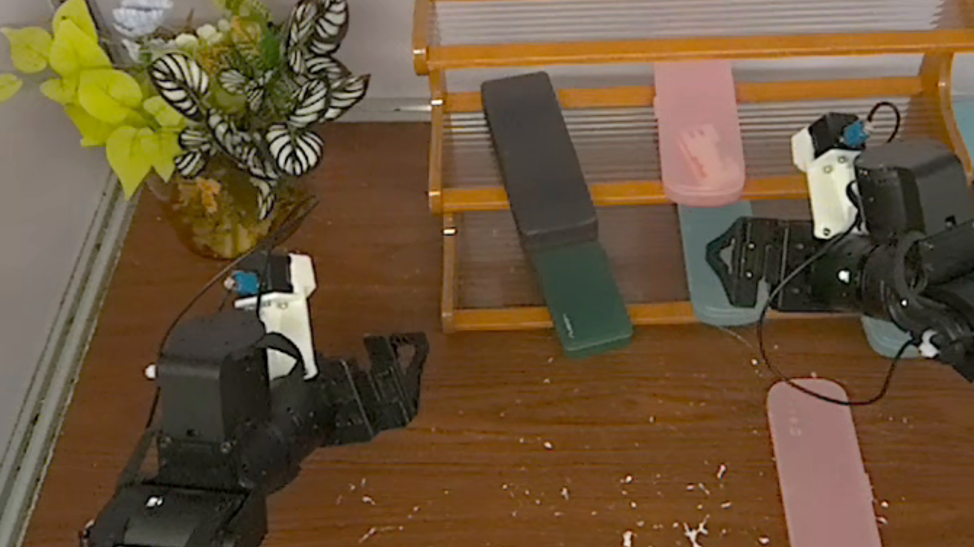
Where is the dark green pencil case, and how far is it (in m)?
(588, 306), 1.030 m
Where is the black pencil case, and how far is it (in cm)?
(553, 200), 94.2 cm
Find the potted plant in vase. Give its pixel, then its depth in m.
(211, 112), 0.880 m
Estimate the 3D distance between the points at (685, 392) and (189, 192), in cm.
52.1
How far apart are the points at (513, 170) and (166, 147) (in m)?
0.297
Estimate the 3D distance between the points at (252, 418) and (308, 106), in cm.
34.9
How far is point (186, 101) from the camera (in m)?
0.886
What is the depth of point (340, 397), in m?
0.737
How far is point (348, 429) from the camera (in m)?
0.745
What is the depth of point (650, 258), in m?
1.053
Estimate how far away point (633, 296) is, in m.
1.066
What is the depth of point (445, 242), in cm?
105.8
